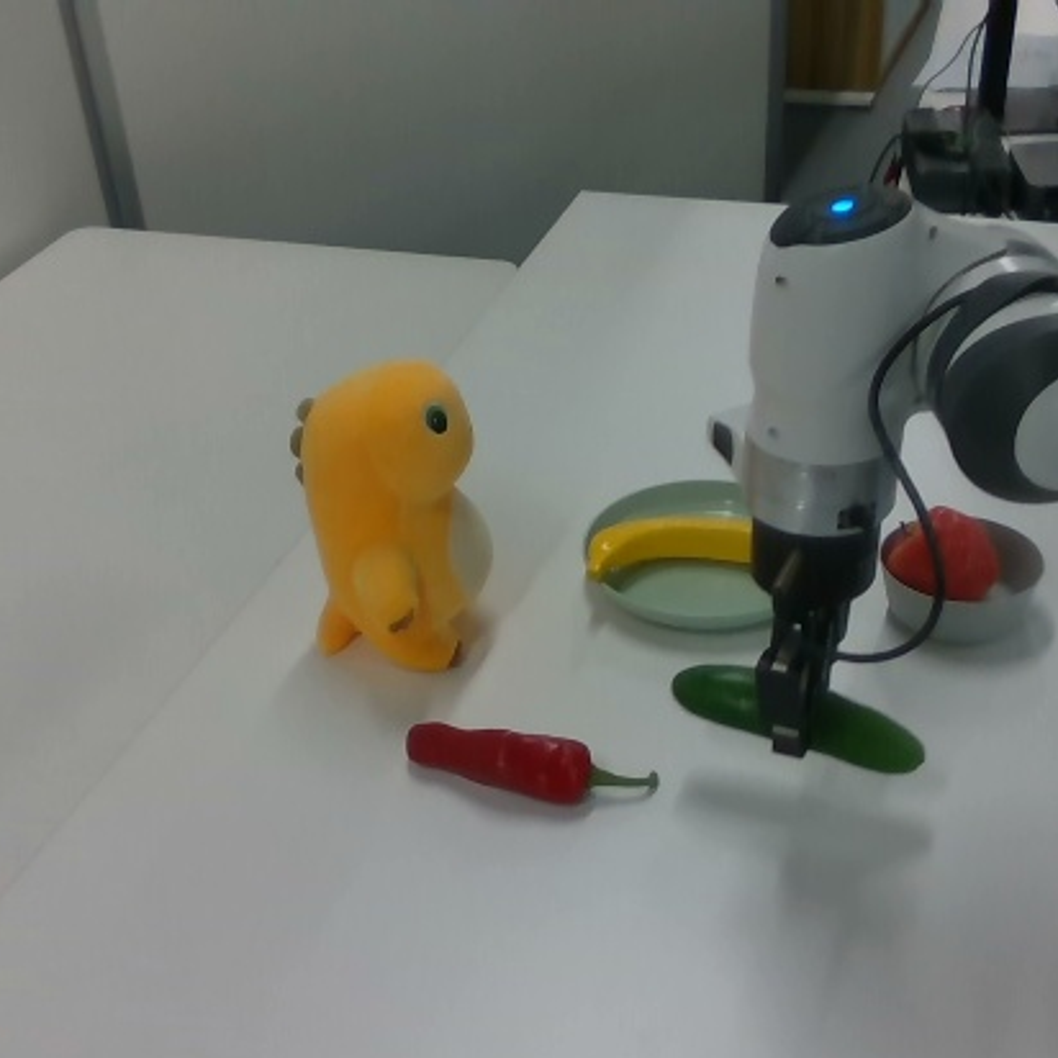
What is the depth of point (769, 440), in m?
0.858
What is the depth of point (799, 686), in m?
0.918
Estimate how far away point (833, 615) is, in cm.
96.5
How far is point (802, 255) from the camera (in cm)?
79.0
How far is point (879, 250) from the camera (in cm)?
78.0
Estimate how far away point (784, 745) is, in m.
0.986
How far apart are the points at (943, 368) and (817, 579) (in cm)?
15.3
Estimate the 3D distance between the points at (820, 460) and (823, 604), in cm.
10.0
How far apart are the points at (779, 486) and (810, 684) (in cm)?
14.7
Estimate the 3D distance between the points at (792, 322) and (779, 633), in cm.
20.2
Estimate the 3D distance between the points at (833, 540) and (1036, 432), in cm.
16.6
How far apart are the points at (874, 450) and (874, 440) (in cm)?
0.6
